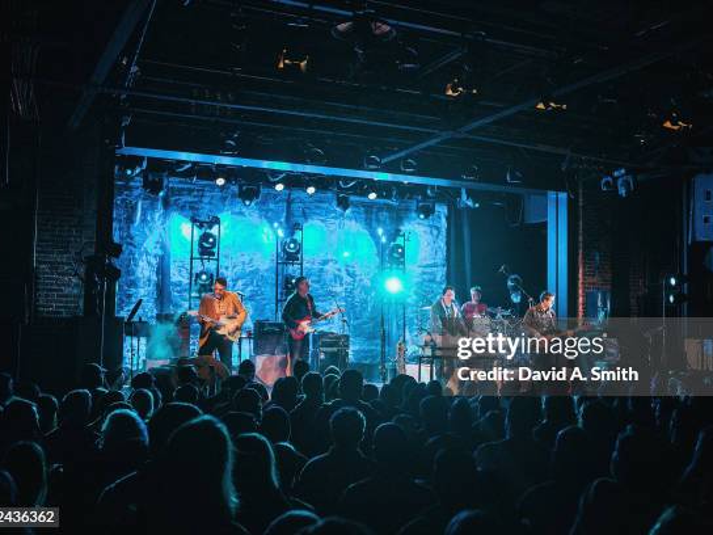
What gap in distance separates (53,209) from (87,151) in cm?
106

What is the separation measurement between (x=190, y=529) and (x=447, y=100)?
9152 millimetres

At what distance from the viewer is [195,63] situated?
32.7 feet

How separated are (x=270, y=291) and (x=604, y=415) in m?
12.3

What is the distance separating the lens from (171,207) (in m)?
15.6

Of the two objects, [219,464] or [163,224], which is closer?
[219,464]

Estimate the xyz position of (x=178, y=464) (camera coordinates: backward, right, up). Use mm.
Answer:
(-2133, -580, -644)

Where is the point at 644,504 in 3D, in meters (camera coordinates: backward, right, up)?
(-2.66, 1.19, -0.98)

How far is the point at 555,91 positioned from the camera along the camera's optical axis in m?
8.78

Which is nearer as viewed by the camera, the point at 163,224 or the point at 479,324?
the point at 479,324

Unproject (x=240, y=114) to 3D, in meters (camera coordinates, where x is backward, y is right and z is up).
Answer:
(-11.21, -1.99, 2.63)

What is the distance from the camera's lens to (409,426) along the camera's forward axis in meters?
4.90

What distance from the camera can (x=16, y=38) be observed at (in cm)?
751

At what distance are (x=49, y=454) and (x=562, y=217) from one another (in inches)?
498

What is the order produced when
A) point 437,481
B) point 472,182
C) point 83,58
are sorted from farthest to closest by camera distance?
point 472,182 > point 83,58 > point 437,481

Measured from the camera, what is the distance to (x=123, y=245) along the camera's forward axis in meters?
14.8

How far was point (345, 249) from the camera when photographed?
17.3m

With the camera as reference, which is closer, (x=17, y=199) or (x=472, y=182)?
(x=17, y=199)

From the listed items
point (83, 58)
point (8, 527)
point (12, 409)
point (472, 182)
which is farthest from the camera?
point (472, 182)

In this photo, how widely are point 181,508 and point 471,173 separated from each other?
12096mm

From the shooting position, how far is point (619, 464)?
3241 millimetres

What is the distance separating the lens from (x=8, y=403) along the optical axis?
417 cm

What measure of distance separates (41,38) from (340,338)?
7863 mm
